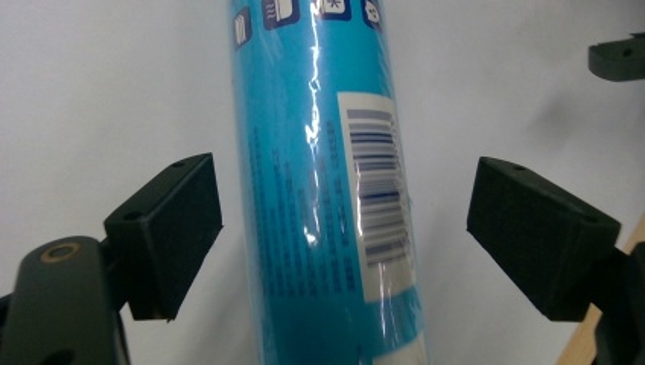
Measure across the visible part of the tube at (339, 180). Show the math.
True size ≈ 5.1 cm
Edge pixels: (244, 192), (405, 173)
Size in the image = √((405 - 244)² + (192 - 173)²) = 162 px
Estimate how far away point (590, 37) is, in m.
0.168
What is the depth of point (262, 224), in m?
0.098
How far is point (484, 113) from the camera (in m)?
0.158
